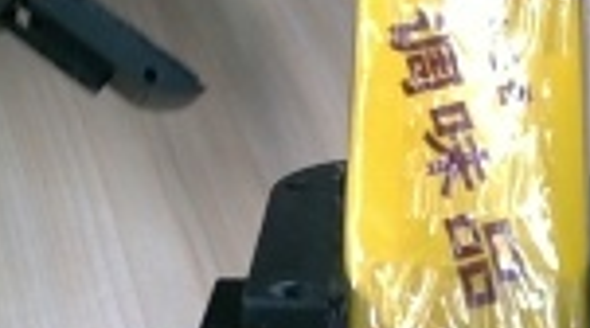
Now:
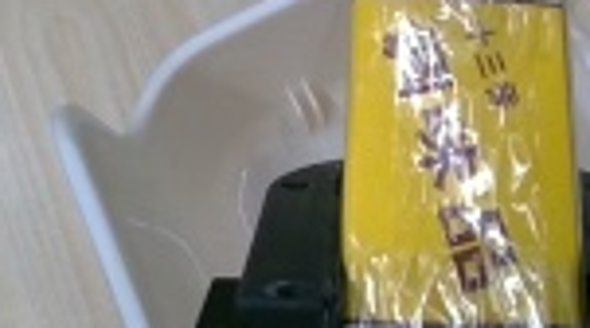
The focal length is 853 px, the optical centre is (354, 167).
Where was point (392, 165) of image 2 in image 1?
moved
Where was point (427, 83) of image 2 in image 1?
moved
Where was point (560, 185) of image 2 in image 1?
moved
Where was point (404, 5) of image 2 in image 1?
moved
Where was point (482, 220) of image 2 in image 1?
moved
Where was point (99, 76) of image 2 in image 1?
out of view
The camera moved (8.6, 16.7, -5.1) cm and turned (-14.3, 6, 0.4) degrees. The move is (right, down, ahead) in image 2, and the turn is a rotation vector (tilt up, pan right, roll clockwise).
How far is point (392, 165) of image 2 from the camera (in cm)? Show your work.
Match in image 1: it moved, so can't triangulate
Estimated depth ≈ 8.7 cm
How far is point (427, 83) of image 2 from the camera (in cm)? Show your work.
Match in image 1: it moved, so can't triangulate
Estimated depth ≈ 8.9 cm
